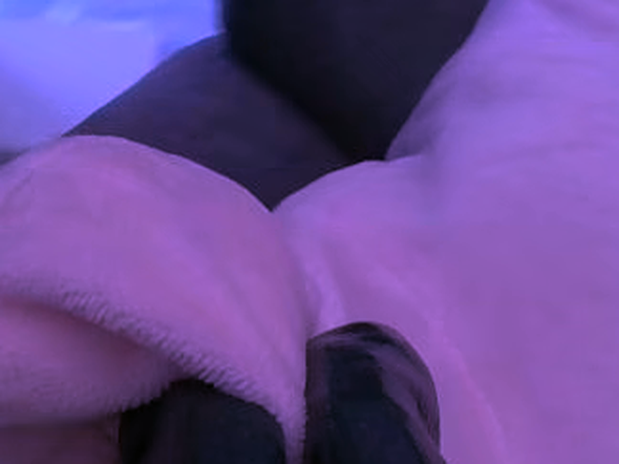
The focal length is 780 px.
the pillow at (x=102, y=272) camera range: 7.5cm
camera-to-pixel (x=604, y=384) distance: 12.5cm
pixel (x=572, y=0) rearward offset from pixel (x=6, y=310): 19.7cm
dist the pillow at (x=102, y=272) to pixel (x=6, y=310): 1.1cm
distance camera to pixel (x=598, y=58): 23.0cm
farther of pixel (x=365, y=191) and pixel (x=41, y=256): Pixel (x=365, y=191)
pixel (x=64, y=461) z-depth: 9.3cm
